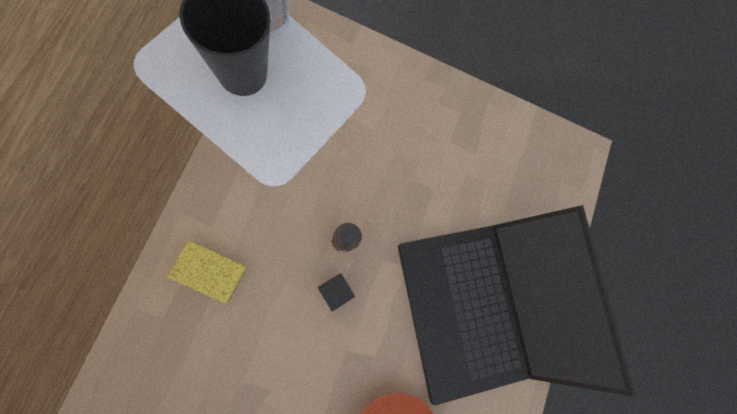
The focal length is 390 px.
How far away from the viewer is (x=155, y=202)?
1256mm

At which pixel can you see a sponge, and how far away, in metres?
(207, 272), 0.694 metres

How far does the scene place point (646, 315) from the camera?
157.6 cm

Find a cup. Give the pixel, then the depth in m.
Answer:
(230,36), 0.465 m

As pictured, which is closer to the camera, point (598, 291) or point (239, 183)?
point (598, 291)

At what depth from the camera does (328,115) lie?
0.51 m

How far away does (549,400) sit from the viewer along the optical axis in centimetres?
145.1

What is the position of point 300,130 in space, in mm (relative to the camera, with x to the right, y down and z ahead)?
(-86, -98, 496)

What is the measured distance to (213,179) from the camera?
29.74 inches

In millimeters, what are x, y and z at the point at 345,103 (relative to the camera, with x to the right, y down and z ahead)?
(-31, -136, 512)

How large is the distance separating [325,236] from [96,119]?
21.52 inches

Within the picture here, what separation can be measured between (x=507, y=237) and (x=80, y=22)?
2.892 ft

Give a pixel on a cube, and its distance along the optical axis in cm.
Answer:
(336, 292), 71.0 cm

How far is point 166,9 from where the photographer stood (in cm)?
90.1

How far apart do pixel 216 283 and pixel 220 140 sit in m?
0.32

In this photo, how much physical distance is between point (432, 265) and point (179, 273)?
0.47 meters

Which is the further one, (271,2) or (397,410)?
(397,410)

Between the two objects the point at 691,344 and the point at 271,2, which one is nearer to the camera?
the point at 271,2

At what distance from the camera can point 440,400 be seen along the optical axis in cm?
74.6

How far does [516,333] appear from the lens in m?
0.79

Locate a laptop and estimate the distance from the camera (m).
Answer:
[513,308], 0.798 m
